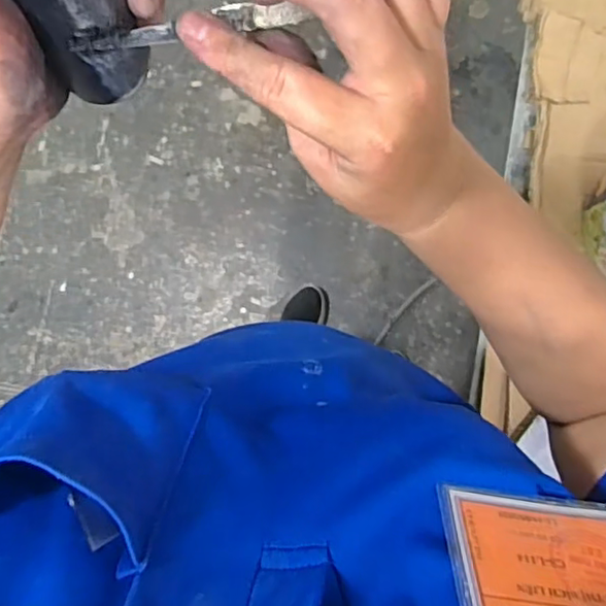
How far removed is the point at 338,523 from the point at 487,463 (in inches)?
3.01

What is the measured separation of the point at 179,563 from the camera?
0.753ft

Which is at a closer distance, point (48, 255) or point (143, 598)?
point (143, 598)

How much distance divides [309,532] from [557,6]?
2.510 ft

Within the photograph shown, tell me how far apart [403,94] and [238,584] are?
0.190 metres

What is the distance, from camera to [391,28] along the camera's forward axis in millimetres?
212

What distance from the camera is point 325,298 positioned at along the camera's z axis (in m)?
1.417

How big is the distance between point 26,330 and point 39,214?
0.941 feet

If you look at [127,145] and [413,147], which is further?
[127,145]

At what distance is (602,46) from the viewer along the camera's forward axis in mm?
763

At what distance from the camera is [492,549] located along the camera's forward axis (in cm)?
24.5

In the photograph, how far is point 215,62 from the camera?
0.736 ft

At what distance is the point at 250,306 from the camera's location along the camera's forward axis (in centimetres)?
146.9

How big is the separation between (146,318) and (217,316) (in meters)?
0.176

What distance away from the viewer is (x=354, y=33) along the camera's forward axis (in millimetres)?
208

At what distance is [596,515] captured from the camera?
26.9 cm

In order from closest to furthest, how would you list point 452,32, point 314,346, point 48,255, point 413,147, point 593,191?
point 413,147, point 314,346, point 593,191, point 452,32, point 48,255

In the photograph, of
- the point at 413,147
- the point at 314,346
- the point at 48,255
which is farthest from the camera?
the point at 48,255

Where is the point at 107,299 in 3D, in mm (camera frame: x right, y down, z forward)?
(-475, -9, 1523)

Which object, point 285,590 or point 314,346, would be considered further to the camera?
point 314,346

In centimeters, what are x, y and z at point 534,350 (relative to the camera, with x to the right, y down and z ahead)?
(13.1, 2.7, 34.9)

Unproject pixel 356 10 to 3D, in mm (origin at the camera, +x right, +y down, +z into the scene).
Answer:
(18, -96, 203)

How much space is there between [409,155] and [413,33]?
1.75 inches
